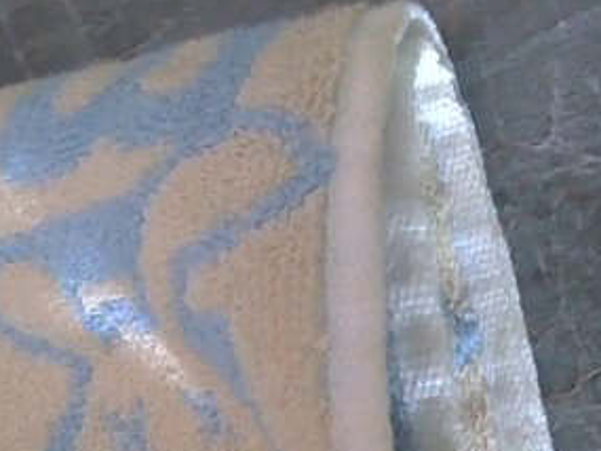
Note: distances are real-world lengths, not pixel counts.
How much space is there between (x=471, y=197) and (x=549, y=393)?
0.137 ft

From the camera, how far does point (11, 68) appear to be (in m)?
0.166

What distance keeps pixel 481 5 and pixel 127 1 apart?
0.063 meters

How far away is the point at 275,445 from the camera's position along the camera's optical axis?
0.096m

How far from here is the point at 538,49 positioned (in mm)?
126

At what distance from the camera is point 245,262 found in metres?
0.100

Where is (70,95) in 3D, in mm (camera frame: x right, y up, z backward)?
(-32, 18, -125)

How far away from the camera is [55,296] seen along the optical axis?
116 millimetres

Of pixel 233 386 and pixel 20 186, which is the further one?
pixel 20 186

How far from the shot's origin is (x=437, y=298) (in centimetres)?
10.3

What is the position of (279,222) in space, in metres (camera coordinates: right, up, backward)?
(-0.002, 0.000, -0.098)

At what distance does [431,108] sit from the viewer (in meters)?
0.110

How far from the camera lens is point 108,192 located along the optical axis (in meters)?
0.113

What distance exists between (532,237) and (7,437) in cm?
8.3

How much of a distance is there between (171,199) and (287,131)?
0.71 inches

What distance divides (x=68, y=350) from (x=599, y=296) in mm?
80

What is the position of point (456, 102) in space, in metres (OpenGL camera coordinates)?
(0.022, 0.017, -0.115)

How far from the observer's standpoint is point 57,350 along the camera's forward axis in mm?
115

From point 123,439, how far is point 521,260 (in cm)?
6.7

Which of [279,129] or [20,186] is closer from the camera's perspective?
[279,129]
